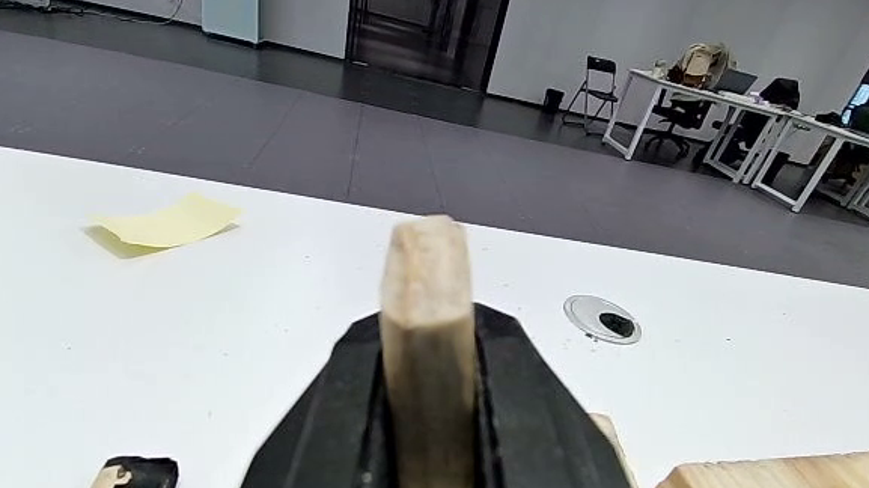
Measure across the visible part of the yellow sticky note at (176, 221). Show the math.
True size ≈ 8.2 cm
Opposite edges: (118, 236), (233, 208)
Apparent size = √((233 - 118)² + (236 - 208)²) = 118 px
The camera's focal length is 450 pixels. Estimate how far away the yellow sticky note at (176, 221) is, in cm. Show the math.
Depth = focal length · true size / apparent size = 450 · 8.2 / 118 = 31.3 cm
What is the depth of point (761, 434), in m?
0.286
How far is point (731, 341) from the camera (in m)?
0.372
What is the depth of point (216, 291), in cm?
27.8
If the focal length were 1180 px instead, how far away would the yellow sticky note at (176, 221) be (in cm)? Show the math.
Depth = focal length · true size / apparent size = 1180 · 8.2 / 118 = 82.0 cm
